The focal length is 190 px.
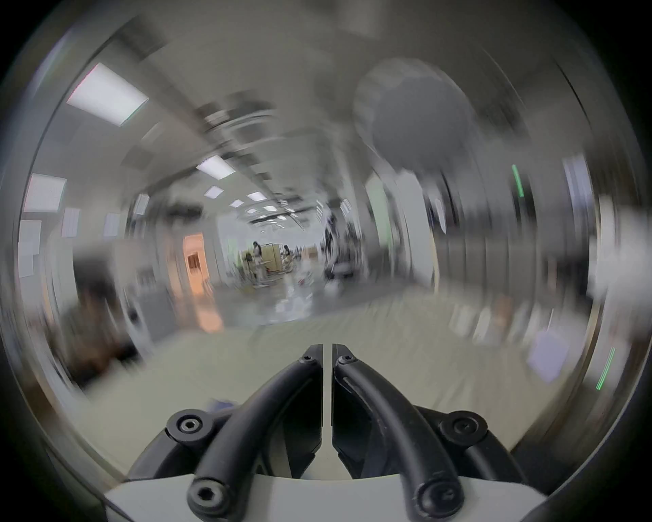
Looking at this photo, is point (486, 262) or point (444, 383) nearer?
point (444, 383)

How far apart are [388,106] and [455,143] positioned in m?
0.52

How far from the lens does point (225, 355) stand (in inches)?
30.23

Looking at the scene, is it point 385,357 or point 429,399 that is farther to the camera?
point 385,357

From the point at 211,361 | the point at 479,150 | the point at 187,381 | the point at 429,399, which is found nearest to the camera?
the point at 429,399

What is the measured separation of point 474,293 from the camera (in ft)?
3.01

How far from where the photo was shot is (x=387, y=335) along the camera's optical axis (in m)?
0.85

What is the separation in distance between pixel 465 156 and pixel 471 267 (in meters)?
0.80

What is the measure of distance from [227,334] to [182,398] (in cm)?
60.9

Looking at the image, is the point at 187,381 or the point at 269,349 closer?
the point at 187,381

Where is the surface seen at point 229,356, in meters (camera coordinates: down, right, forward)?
(0.441, -0.453, 0.758)

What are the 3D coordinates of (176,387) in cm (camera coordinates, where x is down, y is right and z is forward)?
(46.8, -55.6, 47.1)

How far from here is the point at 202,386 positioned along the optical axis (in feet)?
1.68

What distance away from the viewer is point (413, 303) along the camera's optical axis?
4.050ft

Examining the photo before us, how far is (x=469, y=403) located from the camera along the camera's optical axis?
13.58 inches

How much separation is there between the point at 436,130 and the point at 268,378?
1.66 meters

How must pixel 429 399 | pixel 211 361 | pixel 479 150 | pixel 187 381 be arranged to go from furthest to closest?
pixel 479 150, pixel 211 361, pixel 187 381, pixel 429 399

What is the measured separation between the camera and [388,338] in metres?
0.83

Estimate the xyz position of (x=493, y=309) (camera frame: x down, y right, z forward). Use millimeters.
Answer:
(254, 902, 764)

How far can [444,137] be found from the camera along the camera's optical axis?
0.98m

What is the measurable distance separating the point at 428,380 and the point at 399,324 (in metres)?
0.46

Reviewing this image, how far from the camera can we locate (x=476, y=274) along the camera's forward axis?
898 mm

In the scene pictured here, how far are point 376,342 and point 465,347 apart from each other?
0.40m
